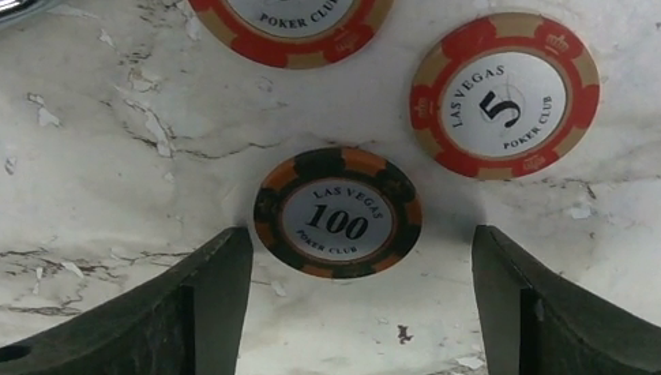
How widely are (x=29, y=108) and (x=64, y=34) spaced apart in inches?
0.86

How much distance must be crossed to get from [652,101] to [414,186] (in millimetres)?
56

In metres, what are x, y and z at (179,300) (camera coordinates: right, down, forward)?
(-0.025, 0.018, 0.101)

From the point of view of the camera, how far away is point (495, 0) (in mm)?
110

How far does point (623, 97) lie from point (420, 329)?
9.0 centimetres

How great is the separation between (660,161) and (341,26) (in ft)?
0.266

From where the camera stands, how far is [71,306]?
176 mm

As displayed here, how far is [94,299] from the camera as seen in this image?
17.4 cm

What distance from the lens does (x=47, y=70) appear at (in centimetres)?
12.6

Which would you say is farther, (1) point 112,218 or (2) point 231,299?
(1) point 112,218

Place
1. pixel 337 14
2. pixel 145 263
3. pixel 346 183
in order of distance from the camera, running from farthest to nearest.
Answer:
pixel 145 263, pixel 346 183, pixel 337 14

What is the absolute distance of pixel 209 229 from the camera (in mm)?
154

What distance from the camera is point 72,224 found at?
155 millimetres

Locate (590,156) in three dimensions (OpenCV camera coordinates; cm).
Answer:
(6.0, -0.7, 13.2)

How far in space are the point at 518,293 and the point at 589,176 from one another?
0.176 ft

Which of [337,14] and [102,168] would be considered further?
[102,168]

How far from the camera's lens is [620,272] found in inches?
6.15

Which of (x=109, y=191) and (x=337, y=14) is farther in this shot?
(x=109, y=191)

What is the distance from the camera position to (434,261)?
157mm

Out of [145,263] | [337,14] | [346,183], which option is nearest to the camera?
[337,14]

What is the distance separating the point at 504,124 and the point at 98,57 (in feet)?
0.282

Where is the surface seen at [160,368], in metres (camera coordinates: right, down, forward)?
(-0.025, 0.027, 0.091)

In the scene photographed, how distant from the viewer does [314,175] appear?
136 mm
